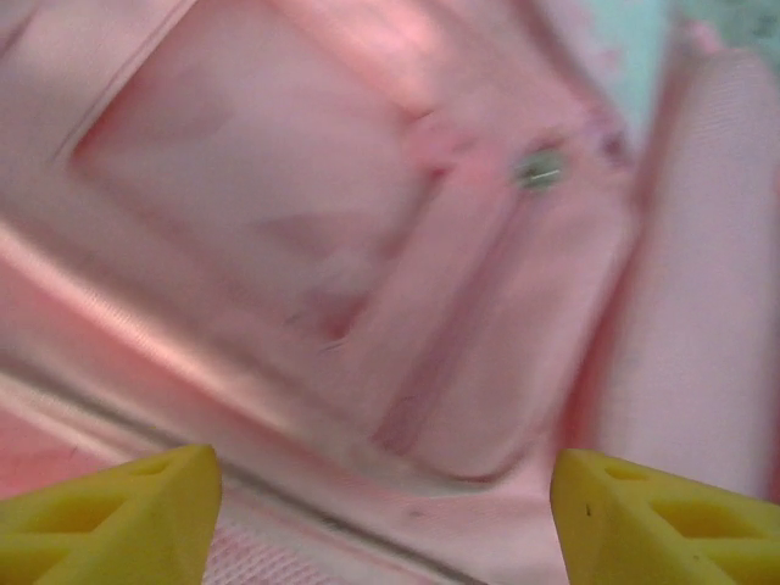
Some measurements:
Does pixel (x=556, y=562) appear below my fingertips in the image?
yes

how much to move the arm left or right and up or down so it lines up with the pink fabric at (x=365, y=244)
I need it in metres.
0.006 left, then 0.024 up

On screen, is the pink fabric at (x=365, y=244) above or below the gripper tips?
above

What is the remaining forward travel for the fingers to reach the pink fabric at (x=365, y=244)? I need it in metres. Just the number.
0.063

